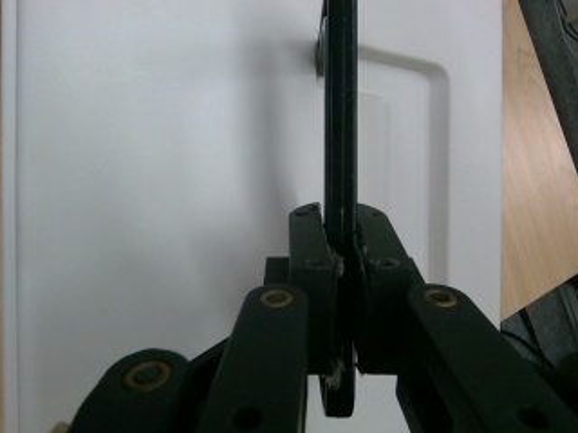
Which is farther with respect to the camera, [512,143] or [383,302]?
[512,143]

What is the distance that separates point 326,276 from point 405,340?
0.020m

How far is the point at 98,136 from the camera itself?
15.2cm

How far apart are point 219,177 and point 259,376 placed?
12.5 cm

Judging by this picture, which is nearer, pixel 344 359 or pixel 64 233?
pixel 344 359

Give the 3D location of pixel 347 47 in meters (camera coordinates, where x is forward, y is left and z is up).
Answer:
(0.093, -0.014, 0.040)

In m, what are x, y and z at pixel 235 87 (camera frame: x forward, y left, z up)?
(0.173, 0.023, 0.057)

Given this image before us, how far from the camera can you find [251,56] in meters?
0.175

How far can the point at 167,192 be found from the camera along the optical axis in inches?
6.44

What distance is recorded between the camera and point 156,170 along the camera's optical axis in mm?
162

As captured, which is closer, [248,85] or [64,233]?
[64,233]

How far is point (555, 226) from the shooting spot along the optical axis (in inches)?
14.45

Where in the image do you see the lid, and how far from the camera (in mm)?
(165,181), 163 mm

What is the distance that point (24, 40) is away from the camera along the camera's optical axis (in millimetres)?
143

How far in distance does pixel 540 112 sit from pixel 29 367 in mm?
434

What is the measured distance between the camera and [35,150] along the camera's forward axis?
142 mm

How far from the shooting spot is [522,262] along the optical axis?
35.3 cm

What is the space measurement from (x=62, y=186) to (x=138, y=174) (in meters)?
0.027
